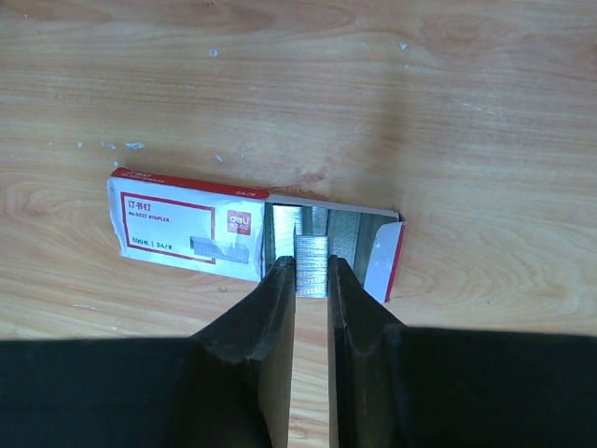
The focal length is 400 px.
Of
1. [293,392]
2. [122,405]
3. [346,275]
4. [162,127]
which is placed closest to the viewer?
[122,405]

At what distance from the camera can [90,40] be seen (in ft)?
0.517

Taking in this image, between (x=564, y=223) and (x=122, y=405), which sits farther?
(x=564, y=223)

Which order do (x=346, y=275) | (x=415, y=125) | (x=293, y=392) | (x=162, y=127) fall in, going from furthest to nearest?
(x=293, y=392) > (x=162, y=127) > (x=415, y=125) > (x=346, y=275)

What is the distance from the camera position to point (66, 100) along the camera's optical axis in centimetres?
17.0

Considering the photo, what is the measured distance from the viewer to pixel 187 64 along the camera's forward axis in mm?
153

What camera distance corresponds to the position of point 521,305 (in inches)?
6.45

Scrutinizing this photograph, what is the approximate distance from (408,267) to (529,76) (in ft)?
0.273

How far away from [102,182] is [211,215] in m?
0.059

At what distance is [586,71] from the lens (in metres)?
0.126

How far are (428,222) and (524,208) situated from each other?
35 mm

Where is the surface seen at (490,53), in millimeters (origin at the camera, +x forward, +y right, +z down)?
(130, 63, -56)

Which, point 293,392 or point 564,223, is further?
point 293,392

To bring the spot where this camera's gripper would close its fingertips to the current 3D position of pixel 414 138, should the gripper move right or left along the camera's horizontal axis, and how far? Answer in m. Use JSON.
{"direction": "right", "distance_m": 0.045}

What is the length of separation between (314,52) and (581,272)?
132mm

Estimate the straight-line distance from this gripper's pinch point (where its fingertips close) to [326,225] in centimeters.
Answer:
2.2

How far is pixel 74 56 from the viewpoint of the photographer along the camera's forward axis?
0.162 m

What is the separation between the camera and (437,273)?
166mm

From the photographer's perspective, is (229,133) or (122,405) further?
(229,133)

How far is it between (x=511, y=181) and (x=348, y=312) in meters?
0.092

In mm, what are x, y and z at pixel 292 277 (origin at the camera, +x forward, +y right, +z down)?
(127, -2, 17)

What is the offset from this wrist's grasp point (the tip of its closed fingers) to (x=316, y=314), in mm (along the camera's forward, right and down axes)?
(39, 10, 25)

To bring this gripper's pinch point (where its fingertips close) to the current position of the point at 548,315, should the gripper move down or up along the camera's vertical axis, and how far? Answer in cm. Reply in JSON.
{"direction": "down", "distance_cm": 2.1}

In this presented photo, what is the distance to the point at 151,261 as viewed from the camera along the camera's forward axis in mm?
182

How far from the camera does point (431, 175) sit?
0.493 feet

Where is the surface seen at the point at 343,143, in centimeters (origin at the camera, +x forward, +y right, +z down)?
(15.2, 1.7, -3.1)
